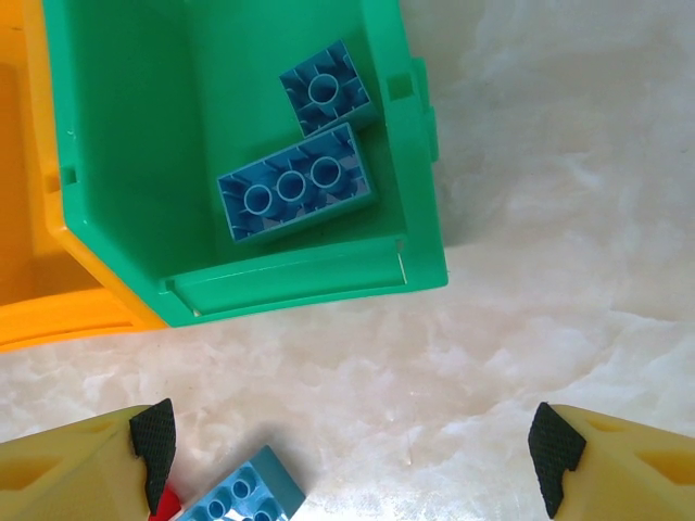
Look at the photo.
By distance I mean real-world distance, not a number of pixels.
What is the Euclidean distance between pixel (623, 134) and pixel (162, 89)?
19.7 centimetres
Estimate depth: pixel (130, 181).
16.2 centimetres
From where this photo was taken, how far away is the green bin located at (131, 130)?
16.8 centimetres
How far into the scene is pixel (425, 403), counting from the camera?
18.8 centimetres
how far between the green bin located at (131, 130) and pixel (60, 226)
4.8 centimetres
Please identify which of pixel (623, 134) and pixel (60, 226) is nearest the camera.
pixel (60, 226)
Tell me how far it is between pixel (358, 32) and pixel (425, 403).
17.1 centimetres
